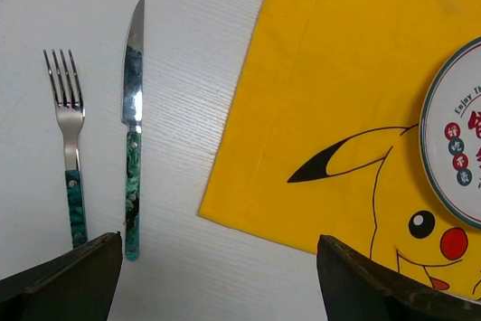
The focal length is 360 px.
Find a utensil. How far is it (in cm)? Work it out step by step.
Pixel: (135, 42)
Endpoints: (129, 259), (134, 10)
Span in pixels = √((134 - 129)² + (259 - 10)²) = 249 px
Physical span ≈ 22.2 cm
Distance = focal length × physical span / span in pixels = 360 × 22.2 / 249 = 32.1 cm
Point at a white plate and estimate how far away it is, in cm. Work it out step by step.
Pixel: (473, 123)
Endpoints: (472, 42), (472, 225)
Span in pixels = 225 - 42 = 183 px
Physical span ≈ 18.0 cm
Distance = focal length × physical span / span in pixels = 360 × 18.0 / 183 = 35.4 cm
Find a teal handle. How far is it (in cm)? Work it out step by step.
Pixel: (133, 136)
Endpoints: (132, 260), (133, 132)
Span in pixels = √((133 - 132)² + (260 - 132)²) = 128 px
Physical span ≈ 11.5 cm
Distance = focal length × physical span / span in pixels = 360 × 11.5 / 128 = 32.3 cm
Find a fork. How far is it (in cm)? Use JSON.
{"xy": [69, 104], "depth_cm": 30.8}
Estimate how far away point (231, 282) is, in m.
0.340
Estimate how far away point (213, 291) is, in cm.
33.9
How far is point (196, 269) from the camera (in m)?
0.335
